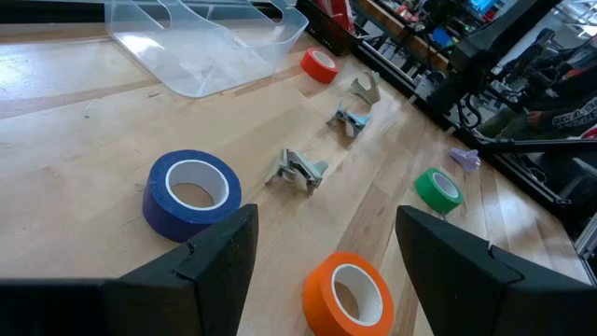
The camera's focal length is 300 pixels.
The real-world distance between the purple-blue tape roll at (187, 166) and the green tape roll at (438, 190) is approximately 32 centimetres.
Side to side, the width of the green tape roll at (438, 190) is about 6 centimetres.
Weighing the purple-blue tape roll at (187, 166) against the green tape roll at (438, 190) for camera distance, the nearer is the purple-blue tape roll.
